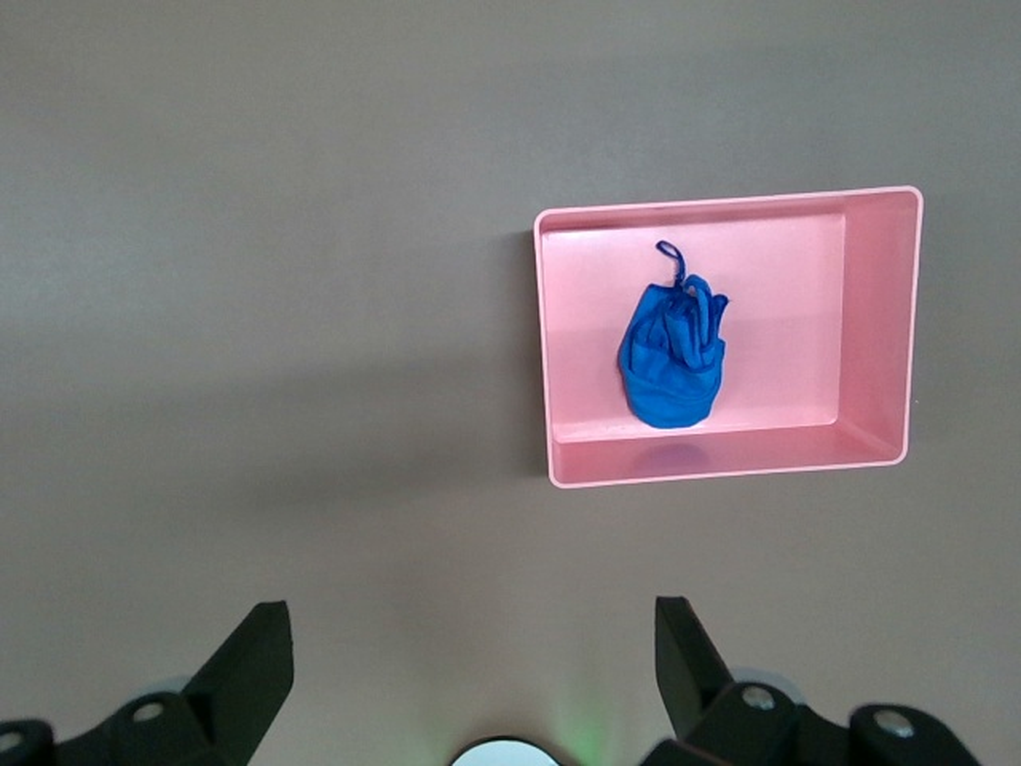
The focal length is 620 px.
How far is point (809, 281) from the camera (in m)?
0.609
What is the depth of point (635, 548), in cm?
66.7
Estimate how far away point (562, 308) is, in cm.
61.6
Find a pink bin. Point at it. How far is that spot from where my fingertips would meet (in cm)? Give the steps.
Where the fingertips would meet: at (473, 610), depth ≈ 16.4 cm
Pink bin: at (817, 270), depth ≈ 60.6 cm
Ahead = object depth - fingertip depth = 60.6 - 16.4 = 44.2 cm
Right of the fingertips ≈ 31.0 cm
Down from the fingertips ≈ -17.3 cm
Distance = sqrt(ahead^2 + right^2 + down^2) = sqrt(44.2^2 + 31.0^2 + (-17.3)^2) = 56.7 cm
